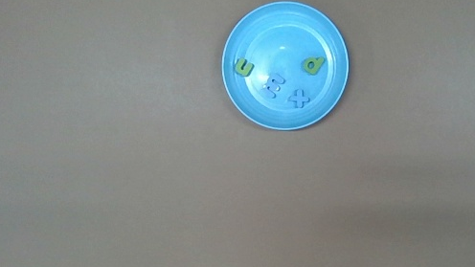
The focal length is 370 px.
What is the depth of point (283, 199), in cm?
62.9
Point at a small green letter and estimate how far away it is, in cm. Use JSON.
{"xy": [312, 64], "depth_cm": 59.7}
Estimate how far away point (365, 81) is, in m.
0.604
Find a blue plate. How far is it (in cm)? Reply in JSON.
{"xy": [284, 59], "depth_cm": 60.0}
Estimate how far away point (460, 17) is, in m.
0.588
